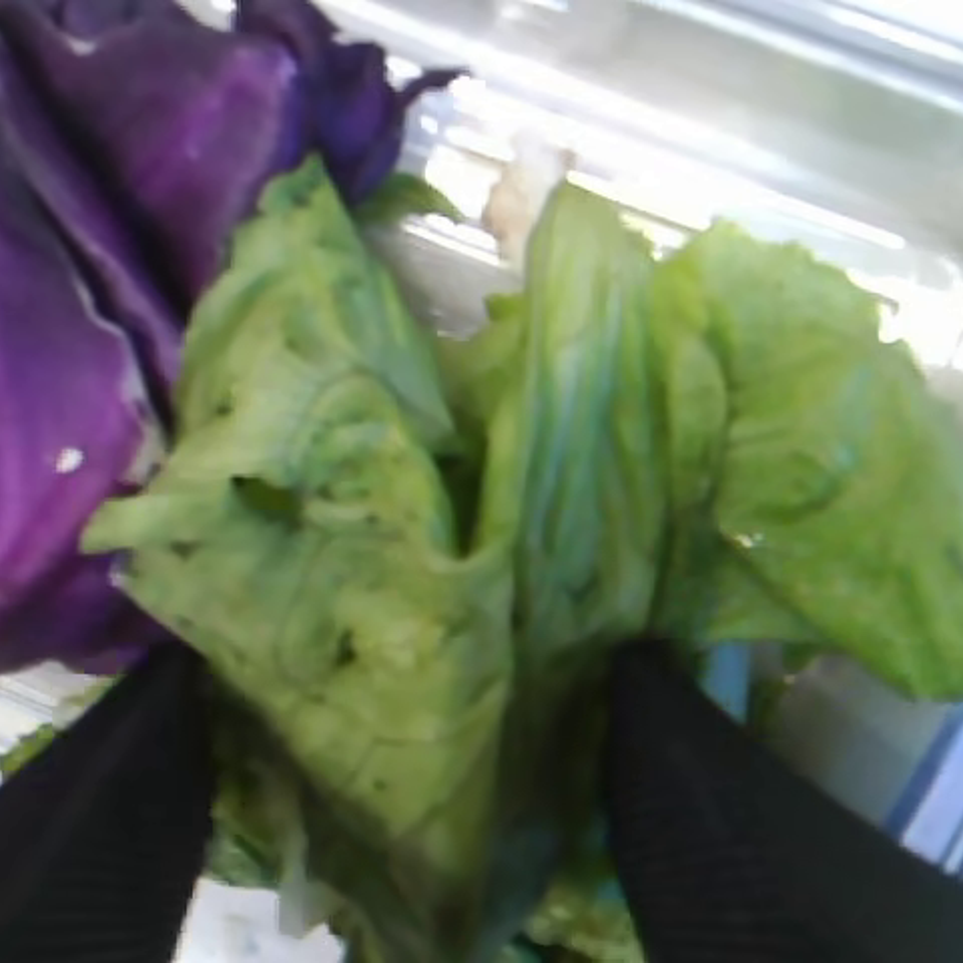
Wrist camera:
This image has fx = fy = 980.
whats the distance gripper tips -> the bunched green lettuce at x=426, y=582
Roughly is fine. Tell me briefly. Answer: Straight-line range from the fingertips to the bunched green lettuce at x=426, y=582: 3 cm.
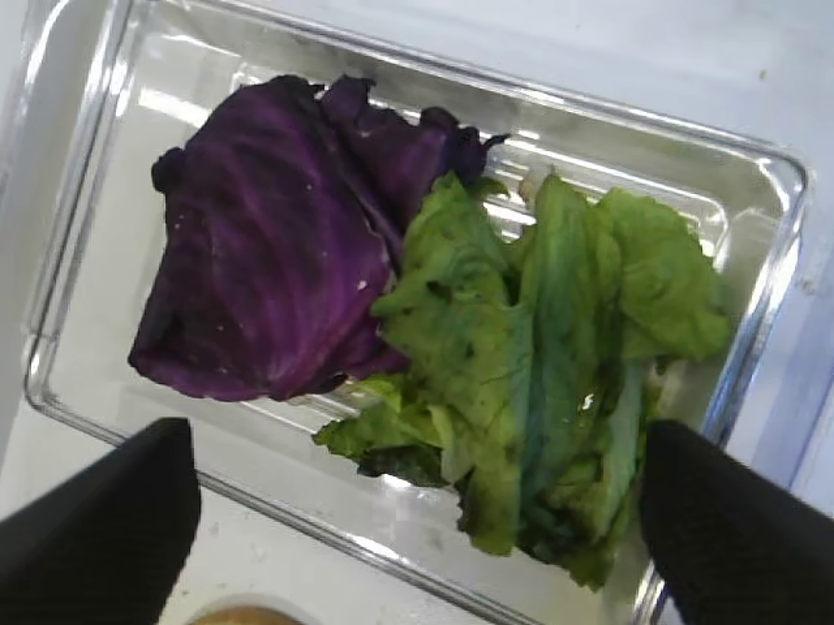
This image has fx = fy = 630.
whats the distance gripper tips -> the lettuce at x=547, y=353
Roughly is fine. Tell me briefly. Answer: Straight-line range from the fingertips to the lettuce at x=547, y=353: 7 cm.
